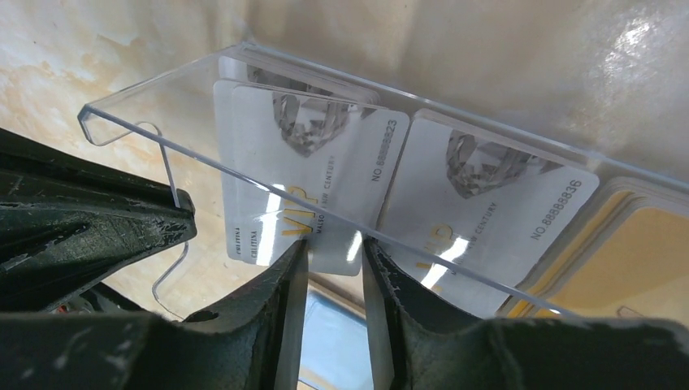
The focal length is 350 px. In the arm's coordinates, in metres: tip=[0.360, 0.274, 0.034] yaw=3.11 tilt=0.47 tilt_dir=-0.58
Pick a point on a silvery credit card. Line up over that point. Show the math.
Silvery credit card: at (489, 195)
Spot straight below the gripper: (336, 244)
Offset right in the picture: about 0.053 m
Offset up in the picture: about 0.040 m
Picture right, in the arm's axes = (cos(yaw), sin(yaw)) = (cos(3.11), sin(3.11)) = (-1.000, 0.032)
Picture up, in the arm's axes = (-sin(yaw), cos(yaw)) = (-0.032, -1.000)
Move = offset right * picture right + offset up * picture up = 0.053 * (-1.000, 0.032) + 0.040 * (-0.032, -1.000) = (-0.054, -0.038) m
New position = tip + move = (0.360, 0.274) + (-0.054, -0.038) = (0.306, 0.236) m
Length of the move = sqrt((-0.054)^2 + (-0.038)^2) = 0.066 m
Already lined up (within 0.02 m)? 0.066 >= 0.02, so no
